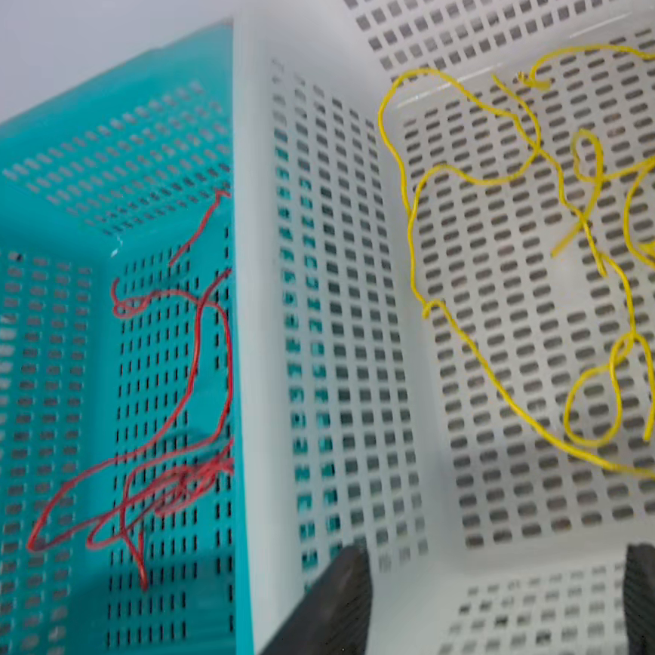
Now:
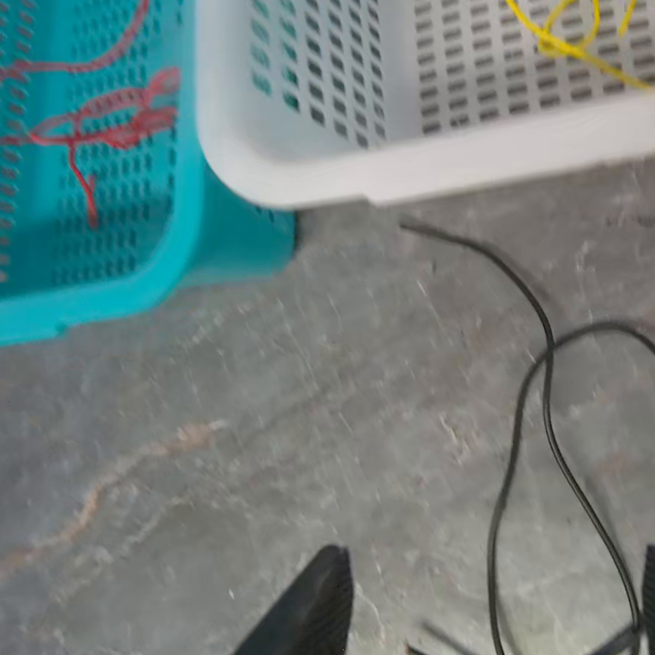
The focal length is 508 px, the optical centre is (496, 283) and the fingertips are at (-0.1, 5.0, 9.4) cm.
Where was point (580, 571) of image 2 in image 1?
out of view
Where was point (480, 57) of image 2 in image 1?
[508, 428]
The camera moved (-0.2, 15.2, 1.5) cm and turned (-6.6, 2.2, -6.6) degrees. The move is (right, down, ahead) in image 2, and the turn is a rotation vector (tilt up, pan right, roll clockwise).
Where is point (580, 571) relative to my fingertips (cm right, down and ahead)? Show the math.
In image 1: out of view, so can't triangulate
Estimated depth ≈ 22.4 cm
Right of the camera ≈ 3.7 cm
Down from the camera ≈ 11.9 cm
From the fingertips = (right, down, depth) - fingertips = (3.7, 11.9, 22.4) - (-0.1, 5.0, 9.4) = (3.8, 6.9, 13.0) cm
Would closing now pinch that exact spot? no
